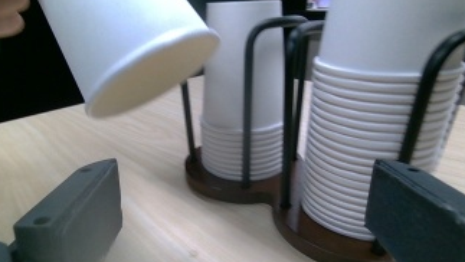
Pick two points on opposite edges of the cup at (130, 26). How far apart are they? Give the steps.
Real size ~ 6.1 cm
Endpoints: (65, 54), (188, 2)
Size in the image = sqrt((188 - 65)**2 + (54 - 2)**2) = 134 px
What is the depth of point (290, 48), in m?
0.174
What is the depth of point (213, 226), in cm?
22.2
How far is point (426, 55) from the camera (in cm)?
14.0
